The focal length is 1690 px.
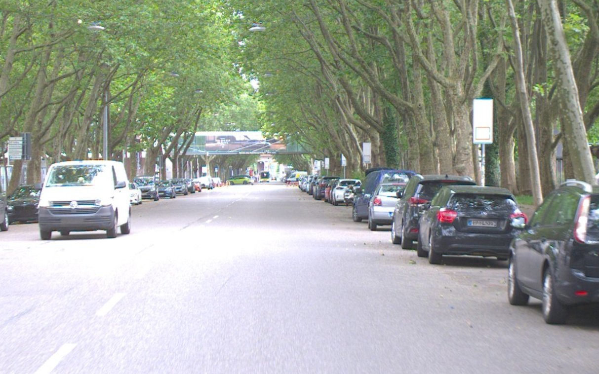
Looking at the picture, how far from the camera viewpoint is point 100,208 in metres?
41.5

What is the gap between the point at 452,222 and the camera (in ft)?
98.4

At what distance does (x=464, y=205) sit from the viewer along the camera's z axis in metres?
29.8

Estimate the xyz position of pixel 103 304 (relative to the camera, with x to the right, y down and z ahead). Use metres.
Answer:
(-2.20, 1.31, 18.97)

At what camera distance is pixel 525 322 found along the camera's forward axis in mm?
18035

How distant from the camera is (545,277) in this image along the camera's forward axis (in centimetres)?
1920

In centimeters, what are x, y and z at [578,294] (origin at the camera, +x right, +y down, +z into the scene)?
(290, 111, 1761)

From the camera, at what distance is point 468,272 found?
1054 inches

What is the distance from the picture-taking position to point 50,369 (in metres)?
13.0

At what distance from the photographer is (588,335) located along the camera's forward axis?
55.8ft

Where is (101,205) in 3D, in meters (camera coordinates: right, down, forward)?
(-4.86, 0.44, 41.48)

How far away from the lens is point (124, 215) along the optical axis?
41587 mm
